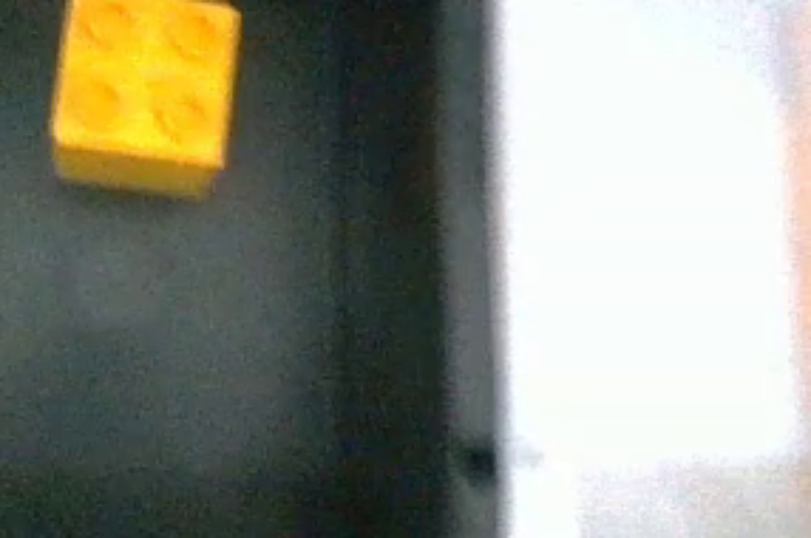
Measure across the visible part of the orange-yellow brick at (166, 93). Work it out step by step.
Physical span ≈ 3.2 cm
Opposite edges: (59, 78), (230, 102)
Span in the image = √((230 − 59)² + (102 − 78)²) = 173 px
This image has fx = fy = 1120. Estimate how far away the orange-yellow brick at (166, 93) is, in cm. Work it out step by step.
Depth = focal length × physical span ÷ span in the image = 1120 × 3.2 ÷ 173 = 20.7 cm
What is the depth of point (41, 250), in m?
0.239
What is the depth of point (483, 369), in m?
0.181
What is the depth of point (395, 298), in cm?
21.0
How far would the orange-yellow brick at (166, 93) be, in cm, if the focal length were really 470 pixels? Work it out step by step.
Depth = focal length × physical span ÷ span in the image = 470 × 3.2 ÷ 173 = 8.7 cm
